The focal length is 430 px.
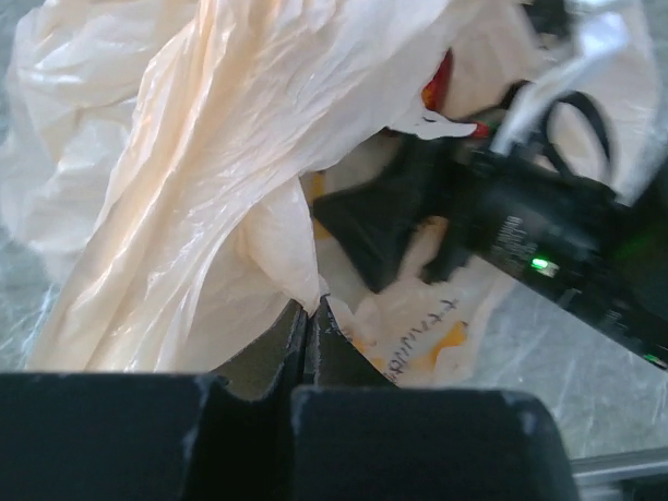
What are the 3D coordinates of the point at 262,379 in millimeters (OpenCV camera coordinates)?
(-13, 24, 78)

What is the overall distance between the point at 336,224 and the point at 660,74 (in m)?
0.368

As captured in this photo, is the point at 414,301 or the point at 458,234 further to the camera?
the point at 414,301

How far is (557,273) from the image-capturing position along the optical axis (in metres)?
0.196

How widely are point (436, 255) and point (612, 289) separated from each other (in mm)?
82

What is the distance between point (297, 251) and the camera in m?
0.153

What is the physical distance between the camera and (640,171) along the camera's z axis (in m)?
0.380

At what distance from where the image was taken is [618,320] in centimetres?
18.5

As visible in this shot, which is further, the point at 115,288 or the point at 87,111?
the point at 87,111

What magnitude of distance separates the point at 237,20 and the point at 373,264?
13.9 cm

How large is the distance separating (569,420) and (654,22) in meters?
0.376

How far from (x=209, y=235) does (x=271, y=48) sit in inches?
2.92

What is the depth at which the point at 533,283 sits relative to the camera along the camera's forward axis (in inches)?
8.19

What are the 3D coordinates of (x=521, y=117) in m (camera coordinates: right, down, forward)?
(0.085, -0.061, 0.194)

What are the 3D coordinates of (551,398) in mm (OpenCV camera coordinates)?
(187, 128, 365)

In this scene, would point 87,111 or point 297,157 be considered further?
point 87,111

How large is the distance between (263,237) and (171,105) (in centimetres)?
6.7

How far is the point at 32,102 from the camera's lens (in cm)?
27.4

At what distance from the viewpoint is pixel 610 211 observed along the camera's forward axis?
17.9 cm

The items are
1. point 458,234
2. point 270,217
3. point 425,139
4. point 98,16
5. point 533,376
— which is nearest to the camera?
point 270,217

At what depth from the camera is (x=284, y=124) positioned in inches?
6.36

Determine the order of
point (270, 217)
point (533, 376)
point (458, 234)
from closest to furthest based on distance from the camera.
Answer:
point (270, 217) < point (458, 234) < point (533, 376)

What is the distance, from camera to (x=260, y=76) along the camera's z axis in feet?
0.522
